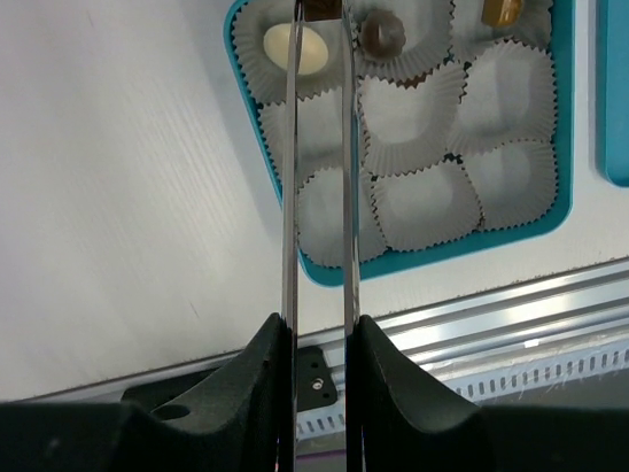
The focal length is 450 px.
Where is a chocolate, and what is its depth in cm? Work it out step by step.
Location: (381, 31)
Edges: (360, 35), (404, 35)
Size in pixels = 404 − 360 = 44 px
Real size ≈ 2.7 cm
Depth = focal length × real size ÷ size in pixels = 450 × 2.7 ÷ 44 = 27.6 cm
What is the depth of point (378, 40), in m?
0.27
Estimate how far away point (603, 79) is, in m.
0.31
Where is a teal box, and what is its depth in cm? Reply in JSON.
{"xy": [394, 261], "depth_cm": 32.8}
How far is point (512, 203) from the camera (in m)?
0.33
